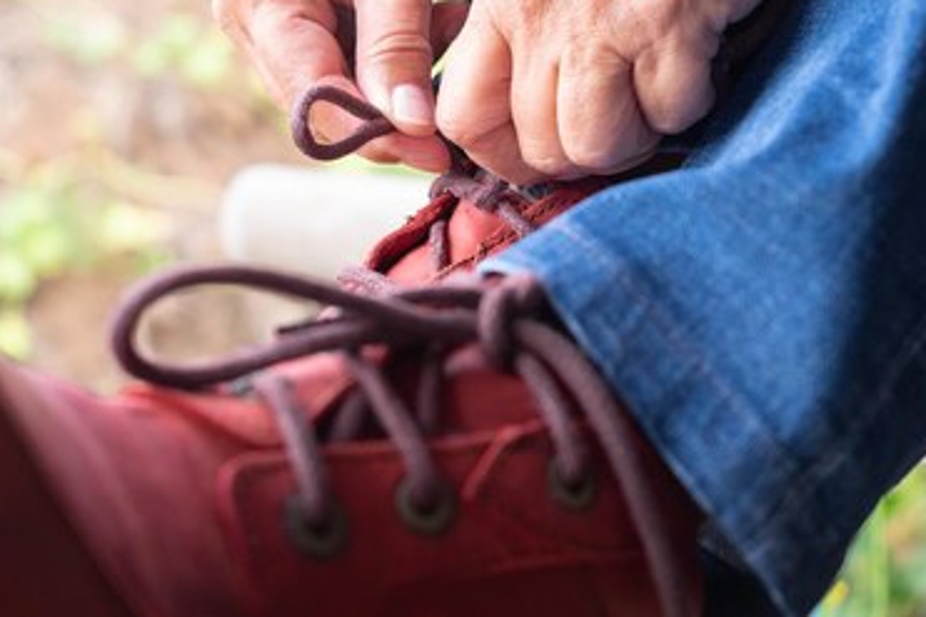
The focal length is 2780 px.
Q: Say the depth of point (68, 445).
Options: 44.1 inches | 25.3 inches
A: 25.3 inches
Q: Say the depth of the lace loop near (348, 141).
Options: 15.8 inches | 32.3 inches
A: 32.3 inches
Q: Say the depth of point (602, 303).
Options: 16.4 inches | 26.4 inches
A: 26.4 inches
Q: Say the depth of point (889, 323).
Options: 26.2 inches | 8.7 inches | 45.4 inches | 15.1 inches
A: 26.2 inches
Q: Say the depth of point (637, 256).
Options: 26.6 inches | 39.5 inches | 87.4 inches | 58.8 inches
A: 26.6 inches
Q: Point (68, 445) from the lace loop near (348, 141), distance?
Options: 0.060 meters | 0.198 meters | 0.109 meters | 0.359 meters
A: 0.198 meters
